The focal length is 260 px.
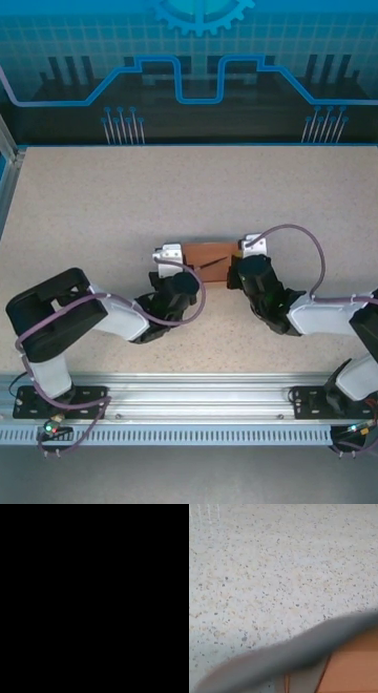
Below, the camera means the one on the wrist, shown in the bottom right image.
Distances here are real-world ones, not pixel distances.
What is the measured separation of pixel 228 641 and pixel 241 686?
0.04m

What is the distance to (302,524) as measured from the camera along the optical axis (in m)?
0.38

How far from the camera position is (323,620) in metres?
0.23

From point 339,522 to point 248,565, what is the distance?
18.0 centimetres

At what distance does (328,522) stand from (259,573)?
0.557 ft

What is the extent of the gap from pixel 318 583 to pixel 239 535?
133mm

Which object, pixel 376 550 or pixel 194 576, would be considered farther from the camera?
pixel 376 550

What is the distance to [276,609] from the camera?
23.8 cm

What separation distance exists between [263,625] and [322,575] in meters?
0.10

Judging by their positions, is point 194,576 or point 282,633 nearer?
point 282,633

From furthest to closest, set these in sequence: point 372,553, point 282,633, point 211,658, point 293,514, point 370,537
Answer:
1. point 293,514
2. point 370,537
3. point 372,553
4. point 282,633
5. point 211,658

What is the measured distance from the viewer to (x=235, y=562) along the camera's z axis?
29.2cm

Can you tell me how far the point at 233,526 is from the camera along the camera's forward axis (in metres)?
0.36

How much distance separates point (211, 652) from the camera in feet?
0.64

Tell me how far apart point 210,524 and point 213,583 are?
133 mm

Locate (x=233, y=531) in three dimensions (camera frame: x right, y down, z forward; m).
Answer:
(-0.065, -0.088, 0.347)

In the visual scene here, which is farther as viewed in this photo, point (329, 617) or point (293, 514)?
point (293, 514)

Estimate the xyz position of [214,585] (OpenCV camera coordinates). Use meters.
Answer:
(-0.068, -0.012, 0.257)

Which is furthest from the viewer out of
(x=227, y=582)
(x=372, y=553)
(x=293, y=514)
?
(x=293, y=514)

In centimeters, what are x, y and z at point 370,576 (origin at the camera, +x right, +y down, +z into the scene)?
(9.8, -2.5, 29.0)

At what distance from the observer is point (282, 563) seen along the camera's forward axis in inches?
11.67

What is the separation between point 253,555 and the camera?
0.30 m

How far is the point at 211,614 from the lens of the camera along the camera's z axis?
226 mm
